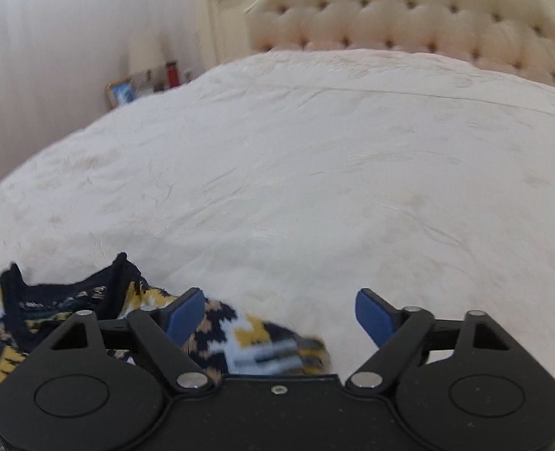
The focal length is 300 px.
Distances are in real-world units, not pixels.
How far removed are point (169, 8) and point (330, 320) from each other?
5.174 ft

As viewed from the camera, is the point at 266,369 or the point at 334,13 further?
the point at 334,13

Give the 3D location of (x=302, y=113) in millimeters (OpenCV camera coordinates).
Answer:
(47, -211, 526)

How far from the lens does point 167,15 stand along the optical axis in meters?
1.134

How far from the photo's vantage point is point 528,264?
0.650ft

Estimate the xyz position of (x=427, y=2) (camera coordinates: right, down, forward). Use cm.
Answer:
(45.5, -68.9, 62.4)

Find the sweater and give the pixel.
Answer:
[59,314]

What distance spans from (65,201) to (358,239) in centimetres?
45.0

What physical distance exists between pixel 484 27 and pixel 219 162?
883 millimetres

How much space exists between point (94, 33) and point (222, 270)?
1.498 m

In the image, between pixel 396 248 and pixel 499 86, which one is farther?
pixel 499 86

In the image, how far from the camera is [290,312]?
0.211 m

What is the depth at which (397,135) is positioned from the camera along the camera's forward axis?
1.357ft

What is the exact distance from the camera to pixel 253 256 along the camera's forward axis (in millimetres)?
259

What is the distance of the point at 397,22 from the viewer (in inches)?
28.10

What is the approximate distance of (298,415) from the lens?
0.047 meters

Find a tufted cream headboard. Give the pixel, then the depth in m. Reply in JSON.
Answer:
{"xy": [396, 8], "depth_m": 0.687}

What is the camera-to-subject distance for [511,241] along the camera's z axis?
22.3 centimetres

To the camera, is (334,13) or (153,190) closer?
(153,190)
